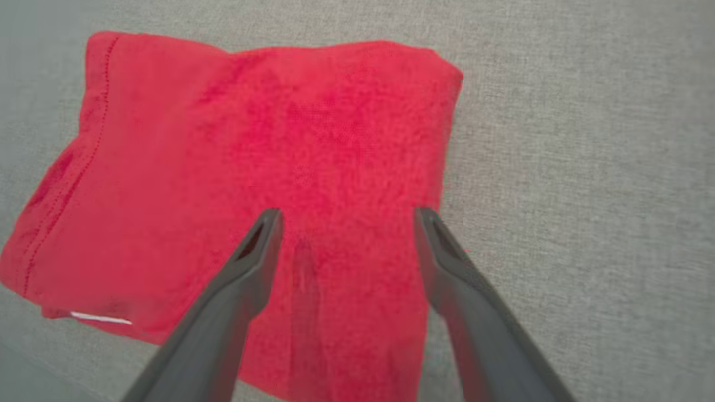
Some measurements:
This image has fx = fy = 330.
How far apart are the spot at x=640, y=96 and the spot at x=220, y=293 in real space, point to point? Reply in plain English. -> From the spot at x=640, y=96 to the spot at x=220, y=293 it is 20.1 centimeters.
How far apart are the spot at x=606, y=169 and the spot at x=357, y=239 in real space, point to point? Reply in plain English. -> From the spot at x=606, y=169 to the spot at x=357, y=239 it is 11.8 centimeters.
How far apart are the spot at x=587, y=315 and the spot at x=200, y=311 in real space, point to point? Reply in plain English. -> From the spot at x=587, y=315 to the spot at x=200, y=311 it is 14.9 centimeters.
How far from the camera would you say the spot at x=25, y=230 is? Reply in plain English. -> As far as I can tell, the spot at x=25, y=230 is 16.0 centimeters from the camera.
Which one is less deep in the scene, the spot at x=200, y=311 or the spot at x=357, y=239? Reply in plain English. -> Comparing the spot at x=200, y=311 and the spot at x=357, y=239, the smaller distance from the camera belongs to the spot at x=200, y=311.
